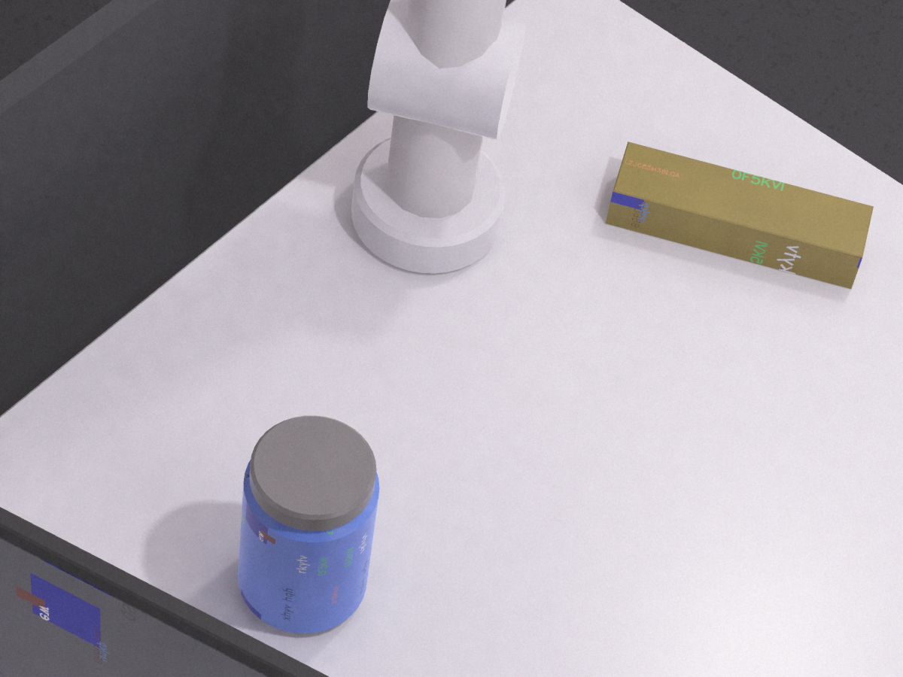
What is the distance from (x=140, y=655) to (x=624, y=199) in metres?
0.721

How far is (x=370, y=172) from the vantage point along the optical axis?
5.529ft

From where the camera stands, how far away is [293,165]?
1948 mm

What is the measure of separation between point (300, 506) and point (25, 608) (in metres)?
0.352

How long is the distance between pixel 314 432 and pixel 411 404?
18.0 centimetres

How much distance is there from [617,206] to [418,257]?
14.2cm

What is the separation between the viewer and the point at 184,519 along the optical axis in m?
1.551

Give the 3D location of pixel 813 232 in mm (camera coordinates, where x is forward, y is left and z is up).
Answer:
(1692, -237, 70)

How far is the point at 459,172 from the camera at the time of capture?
1.638 meters

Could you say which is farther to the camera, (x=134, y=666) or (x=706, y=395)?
(x=706, y=395)

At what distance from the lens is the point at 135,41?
1.654 m

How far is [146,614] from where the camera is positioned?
3.380 ft

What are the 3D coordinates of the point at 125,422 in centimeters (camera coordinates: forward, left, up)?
(159.0, 20.0, -5.2)

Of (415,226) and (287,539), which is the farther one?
(415,226)

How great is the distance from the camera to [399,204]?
1.670 meters

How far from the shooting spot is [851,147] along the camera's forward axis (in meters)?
2.836

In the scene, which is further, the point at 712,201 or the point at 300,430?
the point at 712,201

